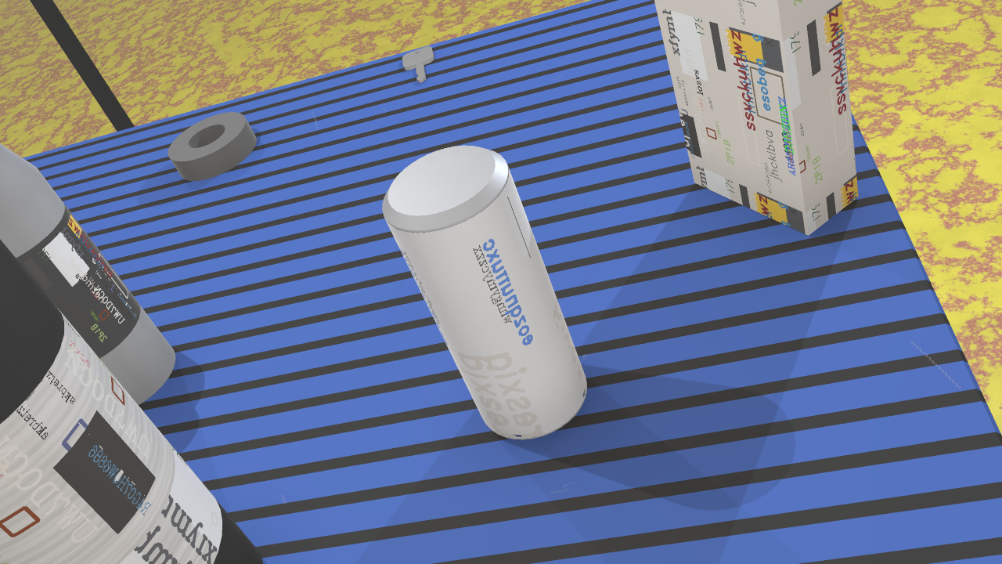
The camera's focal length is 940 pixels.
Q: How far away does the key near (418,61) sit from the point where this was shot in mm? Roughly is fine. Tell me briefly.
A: It's 771 mm away.
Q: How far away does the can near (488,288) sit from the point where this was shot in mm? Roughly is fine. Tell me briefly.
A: It's 374 mm away.
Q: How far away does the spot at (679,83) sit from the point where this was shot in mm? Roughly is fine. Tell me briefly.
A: It's 495 mm away.
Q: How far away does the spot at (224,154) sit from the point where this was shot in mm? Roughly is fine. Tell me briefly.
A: It's 730 mm away.
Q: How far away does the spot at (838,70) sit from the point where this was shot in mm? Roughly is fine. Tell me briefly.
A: It's 440 mm away.
